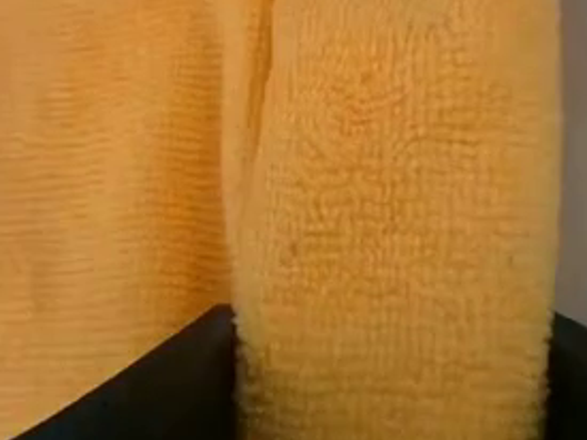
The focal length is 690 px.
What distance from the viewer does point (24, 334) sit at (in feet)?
0.398

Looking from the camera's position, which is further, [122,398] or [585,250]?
[585,250]

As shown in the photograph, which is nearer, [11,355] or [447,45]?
[447,45]

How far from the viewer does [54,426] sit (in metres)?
0.067

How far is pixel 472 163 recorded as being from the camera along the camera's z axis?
0.296 feet

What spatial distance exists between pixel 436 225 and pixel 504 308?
0.014m

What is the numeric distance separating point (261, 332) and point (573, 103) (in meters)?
0.059

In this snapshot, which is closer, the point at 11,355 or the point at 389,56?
the point at 389,56

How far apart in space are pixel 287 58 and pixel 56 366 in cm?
6.5

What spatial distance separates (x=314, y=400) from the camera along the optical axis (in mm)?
91

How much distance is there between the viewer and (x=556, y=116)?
0.306 ft

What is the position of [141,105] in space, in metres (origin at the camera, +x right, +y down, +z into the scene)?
(-0.027, -0.020, 0.124)

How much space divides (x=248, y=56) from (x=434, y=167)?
0.036 metres

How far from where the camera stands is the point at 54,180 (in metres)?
0.127

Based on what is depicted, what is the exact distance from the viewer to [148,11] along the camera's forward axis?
0.421 ft

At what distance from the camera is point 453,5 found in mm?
94

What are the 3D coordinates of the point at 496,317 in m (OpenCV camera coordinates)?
(0.026, 0.012, 0.087)

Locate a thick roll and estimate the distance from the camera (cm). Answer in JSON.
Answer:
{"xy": [404, 227], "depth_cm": 9.1}
